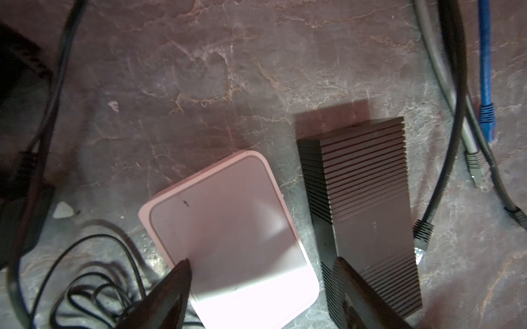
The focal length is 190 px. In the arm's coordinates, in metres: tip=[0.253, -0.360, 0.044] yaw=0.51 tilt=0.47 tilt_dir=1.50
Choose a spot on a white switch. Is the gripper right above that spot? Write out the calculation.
White switch: at (228, 227)
Going straight down, the gripper lands at: (252, 254)
Offset right in the image ≈ -0.014 m
Offset up in the image ≈ 0.016 m
Image right, in the arm's axes = (cos(yaw), sin(yaw)) = (cos(0.51), sin(0.51)) = (0.873, 0.488)
Image up, in the arm's axes = (-sin(yaw), cos(yaw)) = (-0.488, 0.873)
Move = offset right × image right + offset up × image up = -0.014 × (0.873, 0.488) + 0.016 × (-0.488, 0.873) = (-0.020, 0.007) m
Goal = tip + move = (0.253, -0.360) + (-0.020, 0.007) = (0.233, -0.353) m
Distance to move = √((-0.020)² + 0.007²) = 0.021 m
Lined up (within 0.02 m)? 0.021 ≥ 0.02, so no
